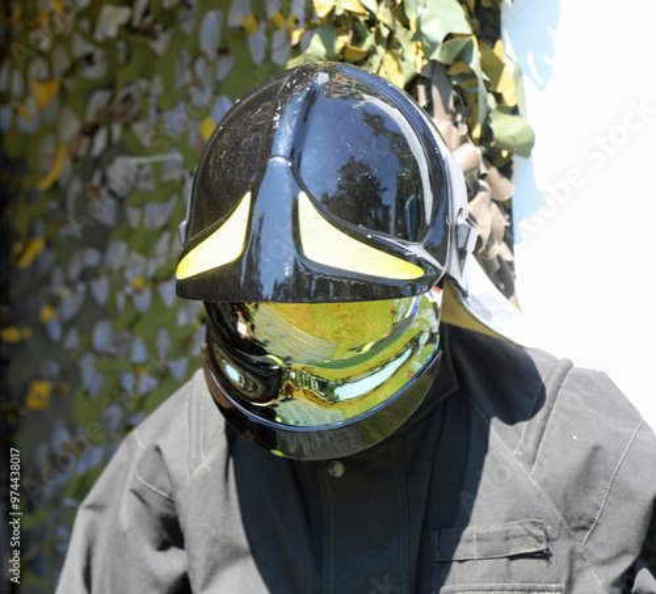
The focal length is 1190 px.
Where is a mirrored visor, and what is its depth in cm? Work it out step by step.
Location: (322, 354)
Edge pixels: (214, 365), (437, 341)
Size in the image = √((437 − 214)² + (365 − 341)²) = 224 px
Physical size ≈ 21.5 cm
Depth = focal length × physical size / size in the image = 1190 × 21.5 / 224 = 114.2 cm
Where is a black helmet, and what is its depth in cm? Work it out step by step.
Location: (323, 260)
Edge pixels: (311, 456), (335, 67)
Size in the image = √((335 − 311)² + (456 − 67)²) = 390 px
Physical size ≈ 37.0 cm
Depth = focal length × physical size / size in the image = 1190 × 37.0 / 390 = 112.9 cm
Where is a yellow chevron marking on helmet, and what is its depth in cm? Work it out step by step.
Location: (347, 248)
Edge pixels: (299, 223), (417, 277)
Size in the image = √((417 − 299)² + (277 − 223)²) = 130 px
Physical size ≈ 11.7 cm
Depth = focal length × physical size / size in the image = 1190 × 11.7 / 130 = 107.1 cm
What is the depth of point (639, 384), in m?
1.30
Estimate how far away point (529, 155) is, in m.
1.37
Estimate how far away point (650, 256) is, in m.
1.29
